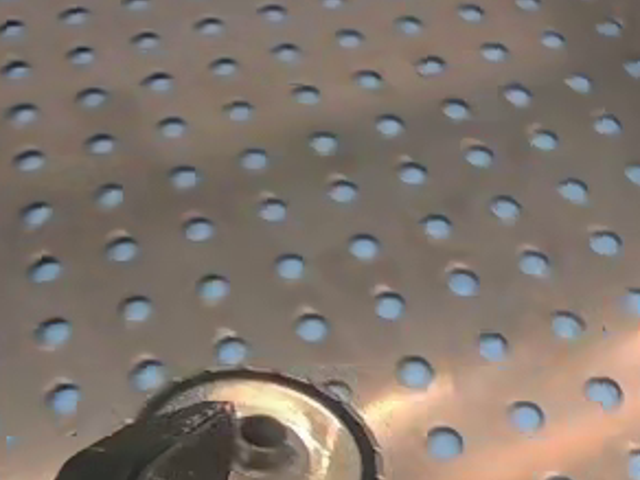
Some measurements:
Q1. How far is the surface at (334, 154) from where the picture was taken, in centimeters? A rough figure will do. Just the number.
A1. 24

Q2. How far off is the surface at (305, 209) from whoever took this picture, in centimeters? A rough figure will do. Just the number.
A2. 23

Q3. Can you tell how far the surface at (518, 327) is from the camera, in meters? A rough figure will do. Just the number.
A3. 0.20

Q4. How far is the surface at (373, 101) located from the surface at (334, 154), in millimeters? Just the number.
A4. 23

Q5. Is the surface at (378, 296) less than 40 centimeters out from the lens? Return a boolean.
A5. True

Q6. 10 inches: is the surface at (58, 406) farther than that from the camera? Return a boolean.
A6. False

